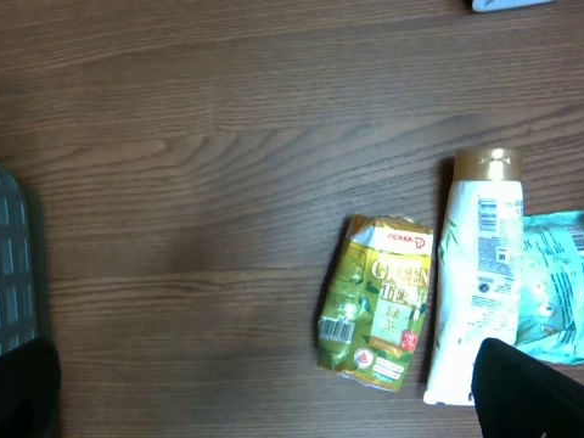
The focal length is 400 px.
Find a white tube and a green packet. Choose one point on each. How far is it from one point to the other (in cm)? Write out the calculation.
White tube: at (481, 243), depth ≈ 30.7 cm
Green packet: at (370, 324), depth ≈ 31.4 cm
Difference across the image ≈ 10.7 cm
Depth difference = 31.4 - 30.7 = 0.7 cm
Total distance = √(difference across the image² + depth difference²) = √(10.7² + 0.7²) = 10.7 cm
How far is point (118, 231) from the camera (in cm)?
36.4
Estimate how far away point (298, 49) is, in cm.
36.3
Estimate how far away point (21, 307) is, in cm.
30.0
